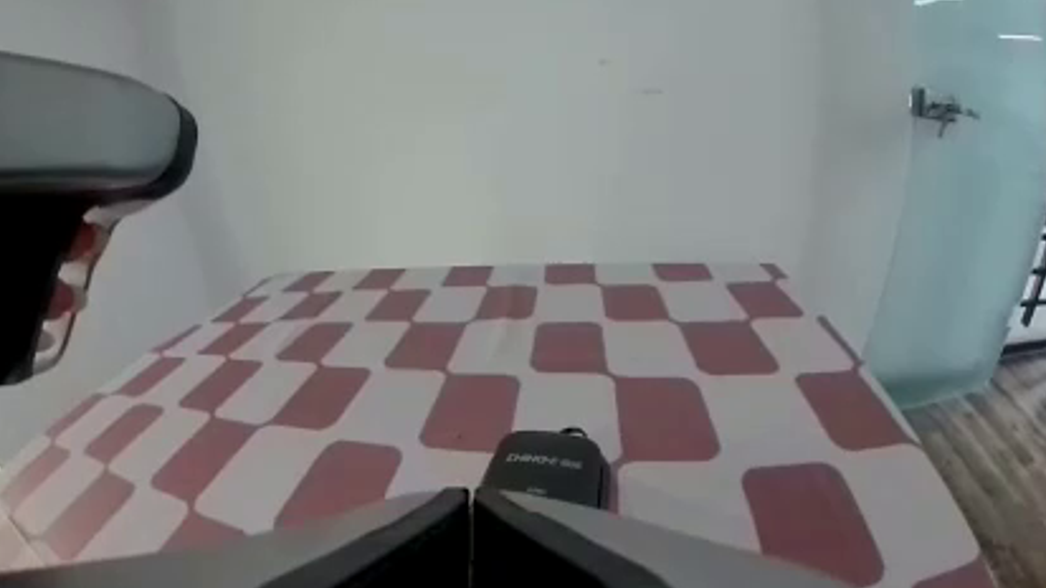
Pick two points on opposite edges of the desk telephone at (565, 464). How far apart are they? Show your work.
Actual size ≈ 5.4 cm
Edges: (494, 452), (612, 472)
Apparent size = √((612 - 494)² + (472 - 452)²) = 120 px
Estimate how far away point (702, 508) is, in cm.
17.5
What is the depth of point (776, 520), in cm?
15.5
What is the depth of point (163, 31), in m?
0.990
